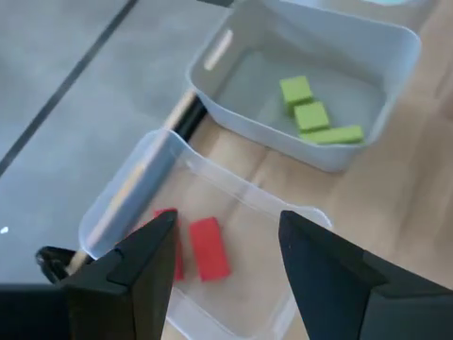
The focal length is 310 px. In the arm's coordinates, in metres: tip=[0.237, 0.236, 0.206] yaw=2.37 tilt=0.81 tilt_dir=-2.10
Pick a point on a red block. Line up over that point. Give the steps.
Red block: pixel (205, 230)
Going straight down, the gripper lands at: (273, 281)
Gap right in the image ≈ -0.064 m
Gap up in the image ≈ 0.050 m
Image right, in the arm's axes = (cos(yaw), sin(yaw)) = (cos(2.37), sin(2.37)) = (-0.717, 0.697)
Image up, in the arm's axes = (-sin(yaw), cos(yaw)) = (-0.697, -0.717)
Move = gap right × image right + gap up × image up = -0.064 × (-0.717, 0.697) + 0.050 × (-0.697, -0.717) = (0.011, -0.080) m
New position = tip + move = (0.237, 0.236) + (0.011, -0.080) = (0.248, 0.156) m
Length of the move = √(0.011² + (-0.080)²) = 0.081 m
Lined up before moving (within 0.02 m)? 0.081 ≥ 0.02, so no
